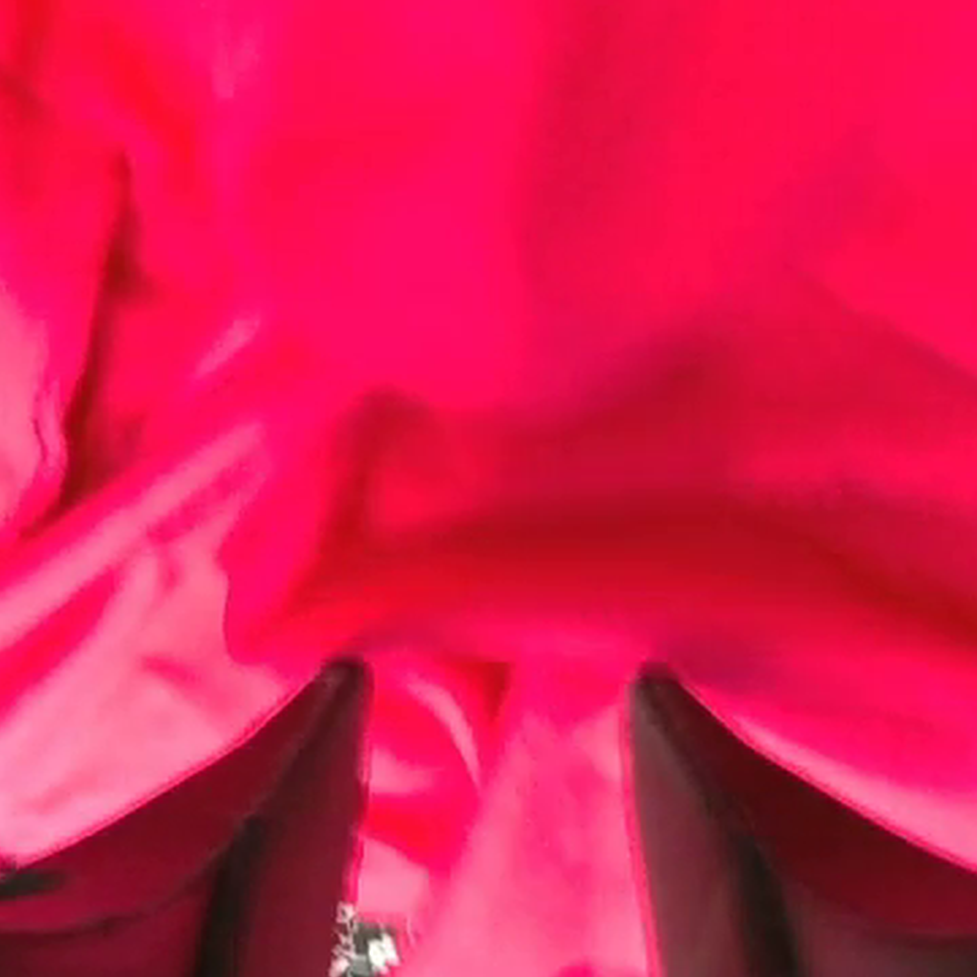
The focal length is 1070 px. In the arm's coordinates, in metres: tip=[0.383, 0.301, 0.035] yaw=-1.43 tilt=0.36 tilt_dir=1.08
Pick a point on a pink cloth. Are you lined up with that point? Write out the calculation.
Pink cloth: pixel (810, 294)
Going straight down, the gripper lands at: (505, 650)
Error right in the picture ~ 0.033 m
Error up in the picture ~ 0.053 m
Picture right, in the arm's axes = (cos(yaw), sin(yaw)) = (cos(-1.43), sin(-1.43)) = (0.140, -0.990)
Picture up, in the arm's axes = (-sin(yaw), cos(yaw)) = (0.990, 0.140)
Move = error right * picture right + error up * picture up = 0.033 * (0.140, -0.990) + 0.053 * (0.990, 0.140) = (0.057, -0.025) m
Goal = tip + move = (0.383, 0.301) + (0.057, -0.025) = (0.440, 0.276) m
Distance to move = sqrt(0.057**2 + (-0.025)**2) = 0.062 m
Lined up (within 0.02 m)? 0.062 >= 0.02, so no
